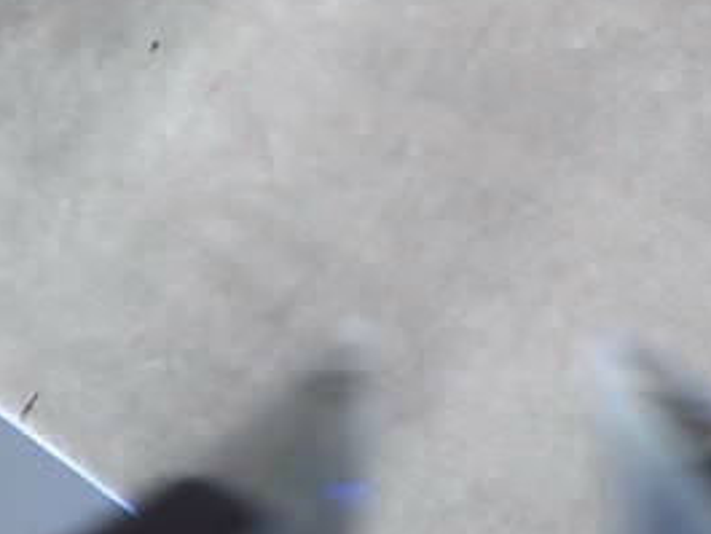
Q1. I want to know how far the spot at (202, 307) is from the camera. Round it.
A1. It's 18 inches away.

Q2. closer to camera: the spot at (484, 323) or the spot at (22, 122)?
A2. Closer: the spot at (484, 323)

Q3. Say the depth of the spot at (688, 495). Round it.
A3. Approximately 4 inches.

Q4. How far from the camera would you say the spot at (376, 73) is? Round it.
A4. Roughly 19 inches.

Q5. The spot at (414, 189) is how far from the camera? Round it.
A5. Depth: 18 inches.

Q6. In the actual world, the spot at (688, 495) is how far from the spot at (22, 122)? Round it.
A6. Just about 19 inches.

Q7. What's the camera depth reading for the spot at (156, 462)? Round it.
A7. It's about 18 inches away.

